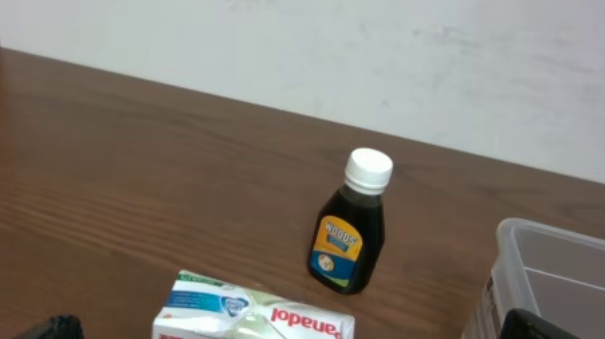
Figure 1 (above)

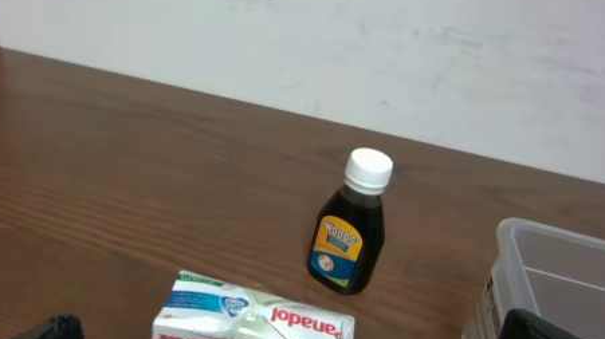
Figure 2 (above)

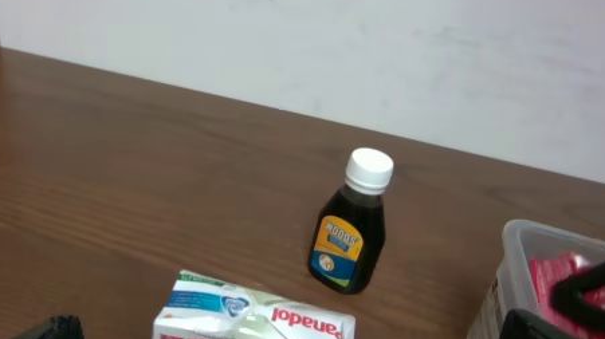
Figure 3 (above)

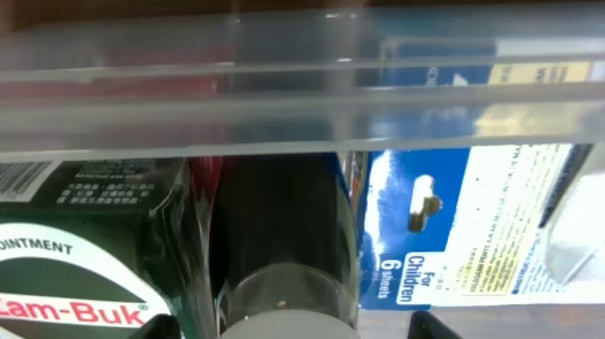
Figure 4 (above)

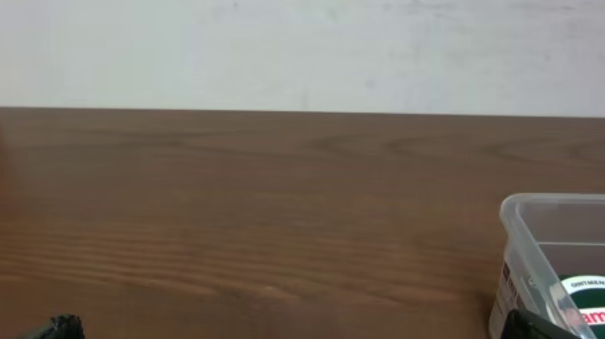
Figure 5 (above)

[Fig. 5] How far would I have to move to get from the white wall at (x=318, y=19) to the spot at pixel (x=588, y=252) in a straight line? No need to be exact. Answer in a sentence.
A string stretched from the white wall at (x=318, y=19) to the spot at pixel (x=588, y=252) would measure 40 cm.
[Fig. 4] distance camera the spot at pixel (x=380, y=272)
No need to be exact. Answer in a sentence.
Measured from the camera, the spot at pixel (x=380, y=272) is 14 cm away.
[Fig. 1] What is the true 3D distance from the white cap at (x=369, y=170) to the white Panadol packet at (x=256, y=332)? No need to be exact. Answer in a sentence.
The segment joining the white cap at (x=369, y=170) and the white Panadol packet at (x=256, y=332) has a length of 13 cm.
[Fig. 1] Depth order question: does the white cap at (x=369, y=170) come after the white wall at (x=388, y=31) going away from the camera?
No.
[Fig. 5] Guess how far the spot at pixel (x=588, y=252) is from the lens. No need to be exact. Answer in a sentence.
Seen from the camera, the spot at pixel (x=588, y=252) lies at a depth of 29 cm.
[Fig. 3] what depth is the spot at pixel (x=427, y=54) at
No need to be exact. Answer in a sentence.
From the lens, the spot at pixel (x=427, y=54) is about 56 cm away.
